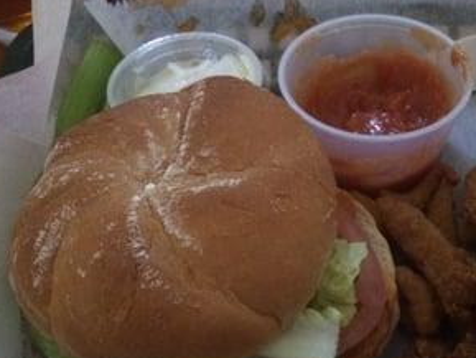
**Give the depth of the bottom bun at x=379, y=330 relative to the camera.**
46.0 cm

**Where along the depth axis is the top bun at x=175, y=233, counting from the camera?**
42.0 cm

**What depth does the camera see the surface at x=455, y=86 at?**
54.9 cm

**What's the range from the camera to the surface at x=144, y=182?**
43.5 cm

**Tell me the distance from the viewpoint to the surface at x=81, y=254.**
42.0 cm

